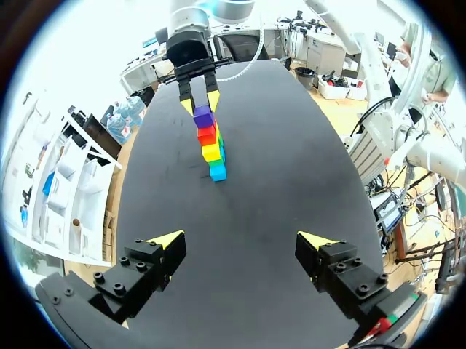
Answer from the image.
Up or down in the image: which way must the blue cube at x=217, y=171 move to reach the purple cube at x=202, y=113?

up

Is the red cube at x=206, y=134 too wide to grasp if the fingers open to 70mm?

No

